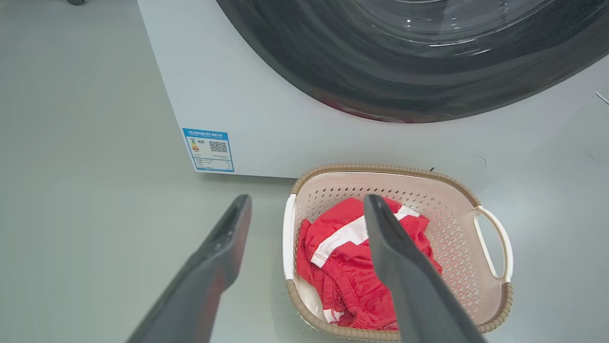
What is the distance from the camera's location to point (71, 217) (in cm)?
48.0

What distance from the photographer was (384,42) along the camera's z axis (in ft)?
1.054

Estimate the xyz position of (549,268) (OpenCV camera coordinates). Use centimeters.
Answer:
(51.5, 20.1, 55.0)

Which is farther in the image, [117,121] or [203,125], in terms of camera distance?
[117,121]

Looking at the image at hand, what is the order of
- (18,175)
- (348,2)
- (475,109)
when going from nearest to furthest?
(348,2)
(475,109)
(18,175)

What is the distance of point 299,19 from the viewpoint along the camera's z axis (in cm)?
29.5

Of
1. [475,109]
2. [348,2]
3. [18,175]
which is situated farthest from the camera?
[18,175]

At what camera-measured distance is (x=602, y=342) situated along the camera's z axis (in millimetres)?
469

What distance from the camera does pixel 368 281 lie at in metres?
0.382

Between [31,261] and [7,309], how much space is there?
7.5cm

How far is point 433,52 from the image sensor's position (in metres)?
0.331

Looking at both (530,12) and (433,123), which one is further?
(433,123)

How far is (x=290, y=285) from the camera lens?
12.50 inches

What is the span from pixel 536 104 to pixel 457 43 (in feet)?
0.595

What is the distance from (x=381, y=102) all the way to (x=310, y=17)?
13.3 cm

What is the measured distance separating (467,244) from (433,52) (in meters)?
0.286

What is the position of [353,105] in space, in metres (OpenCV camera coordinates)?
(0.064, -0.084, 0.368)

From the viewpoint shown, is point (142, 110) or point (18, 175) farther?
point (142, 110)

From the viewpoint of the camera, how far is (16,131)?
57.0 centimetres

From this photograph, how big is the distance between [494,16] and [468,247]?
1.019ft

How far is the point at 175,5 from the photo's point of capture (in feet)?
0.984

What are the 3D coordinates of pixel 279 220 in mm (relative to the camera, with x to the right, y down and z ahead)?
(-48, 94, 530)

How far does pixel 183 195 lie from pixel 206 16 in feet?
1.107
